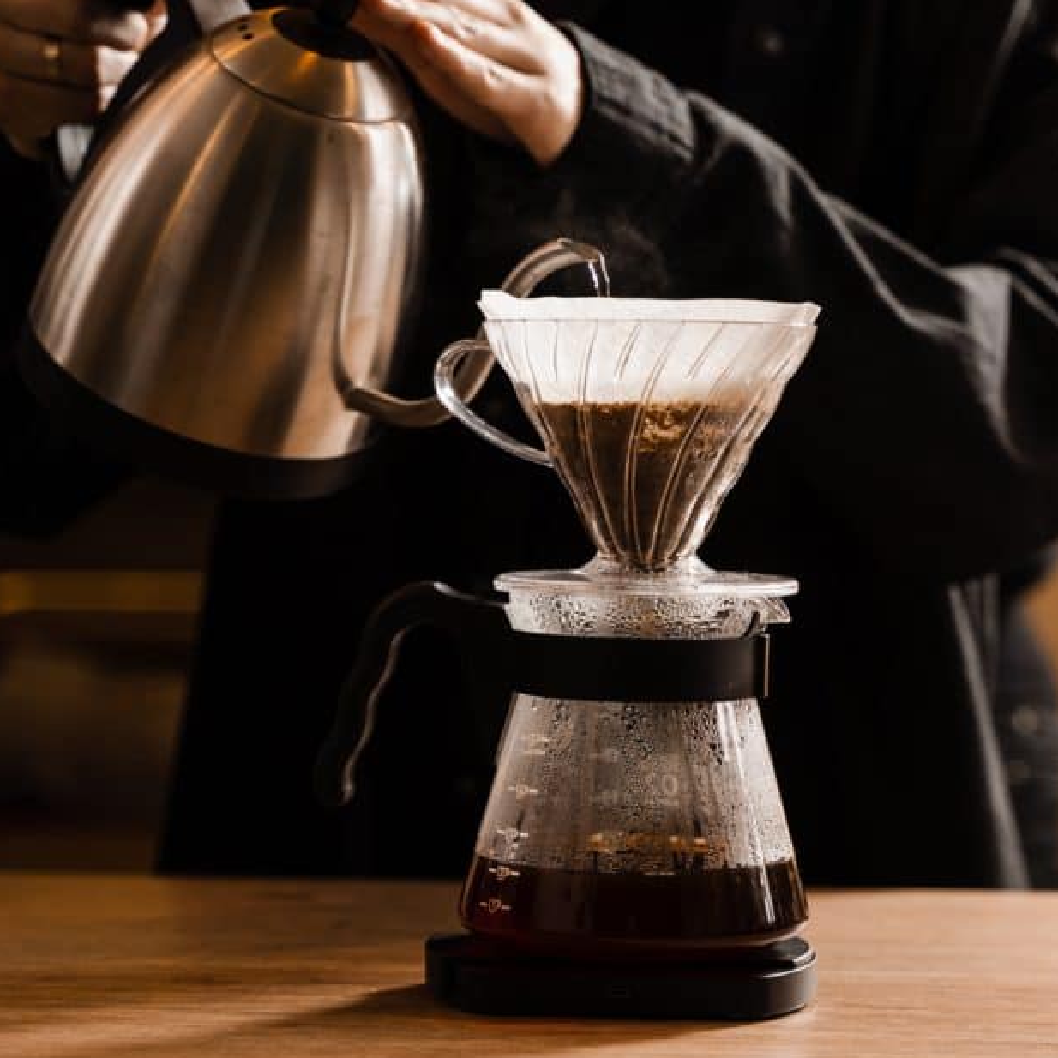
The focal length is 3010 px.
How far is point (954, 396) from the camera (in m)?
1.288
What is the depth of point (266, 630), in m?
1.481
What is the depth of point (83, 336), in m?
1.152
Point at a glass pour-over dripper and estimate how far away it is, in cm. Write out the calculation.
Pixel: (637, 407)
Edges: (436, 383), (767, 422)
Size in pixels = √((767 − 436)² + (422 − 383)²) = 333 px
Physical size ≈ 11.7 cm
Distance from the camera = focal length × physical size / size in pixels = 3010 × 11.7 / 333 = 105.8 cm
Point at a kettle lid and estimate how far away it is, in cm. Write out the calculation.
Pixel: (316, 57)
Edges: (225, 24), (410, 95)
Size in pixels = √((410 − 225)² + (95 − 24)²) = 198 px
Physical size ≈ 7.5 cm
Distance from the camera = focal length × physical size / size in pixels = 3010 × 7.5 / 198 = 114.0 cm
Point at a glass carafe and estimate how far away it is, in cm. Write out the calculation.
Pixel: (633, 791)
Edges: (626, 952), (647, 580)
Size in pixels = √((647 − 626)² + (952 − 580)²) = 373 px
Physical size ≈ 13.2 cm
Distance from the camera = focal length × physical size / size in pixels = 3010 × 13.2 / 373 = 106.5 cm
